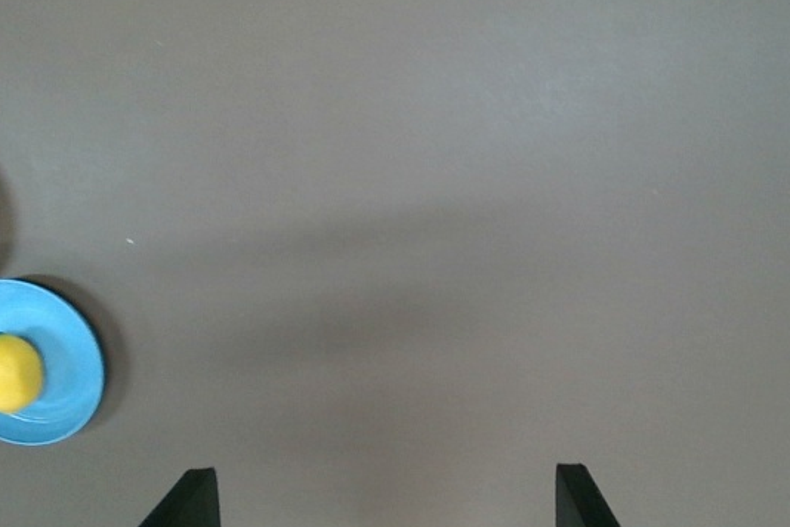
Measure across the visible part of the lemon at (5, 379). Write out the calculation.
True span ≈ 8.7 cm
Endpoints: (5, 335), (5, 413)
Span in the image = 413 - 335 = 78 px
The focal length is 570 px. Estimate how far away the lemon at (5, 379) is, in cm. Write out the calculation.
Distance from the camera = focal length · true span / span in the image = 570 · 8.7 / 78 = 63.6 cm
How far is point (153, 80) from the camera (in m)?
0.589
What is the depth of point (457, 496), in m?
0.676
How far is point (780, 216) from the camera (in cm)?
57.9
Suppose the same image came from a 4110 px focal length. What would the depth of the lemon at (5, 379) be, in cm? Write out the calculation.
Distance from the camera = focal length · true span / span in the image = 4110 · 8.7 / 78 = 458.4 cm
